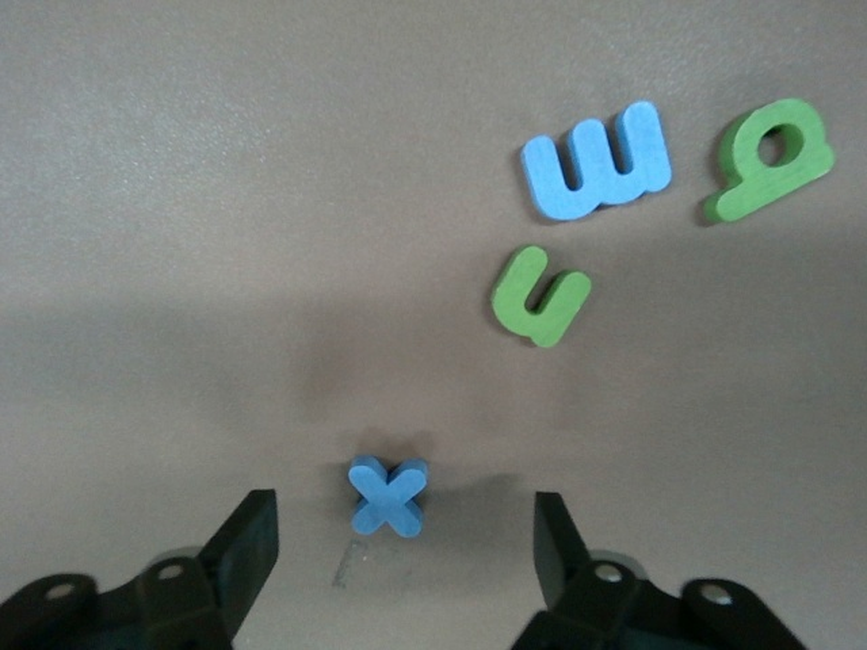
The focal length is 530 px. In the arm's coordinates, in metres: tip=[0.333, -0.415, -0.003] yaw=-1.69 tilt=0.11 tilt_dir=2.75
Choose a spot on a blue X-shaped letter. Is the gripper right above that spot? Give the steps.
Blue X-shaped letter: pixel (386, 493)
Where the gripper would land: (405, 526)
Gap right in the picture ≈ -0.006 m
Gap up in the picture ≈ 0.012 m
Picture right, in the arm's axes = (cos(yaw), sin(yaw)) = (cos(-1.69), sin(-1.69)) = (-0.119, -0.993)
Picture up, in the arm's axes = (-sin(yaw), cos(yaw)) = (0.993, -0.119)
Move = gap right * picture right + gap up * picture up = -0.006 * (-0.119, -0.993) + 0.012 * (0.993, -0.119) = (0.013, 0.005) m
Goal = tip + move = (0.333, -0.415) + (0.013, 0.005) = (0.346, -0.410) m
Length of the move = sqrt(0.013^2 + 0.005^2) = 0.014 m
Lined up (within 0.02 m)? 0.014 < 0.02, so yes
